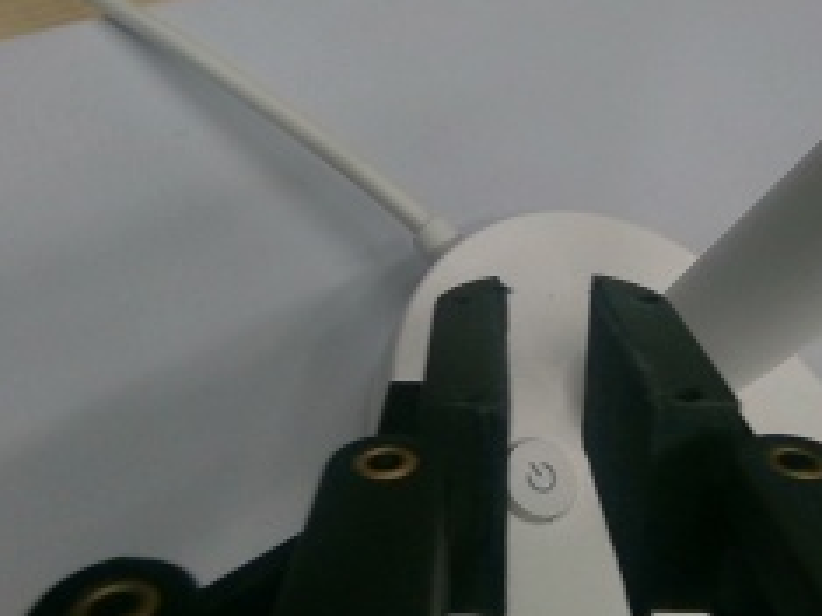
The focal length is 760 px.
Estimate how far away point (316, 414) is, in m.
0.17
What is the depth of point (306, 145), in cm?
19.6
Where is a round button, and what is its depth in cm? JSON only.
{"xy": [540, 477], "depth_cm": 14.6}
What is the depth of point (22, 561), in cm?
13.9
